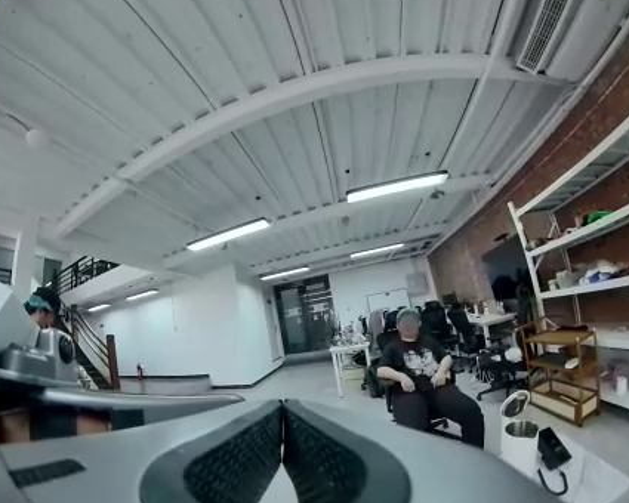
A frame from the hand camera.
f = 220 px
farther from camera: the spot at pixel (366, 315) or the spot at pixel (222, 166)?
spot at pixel (366, 315)
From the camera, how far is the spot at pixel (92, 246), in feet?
7.8
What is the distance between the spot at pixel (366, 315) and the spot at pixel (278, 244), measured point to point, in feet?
8.6
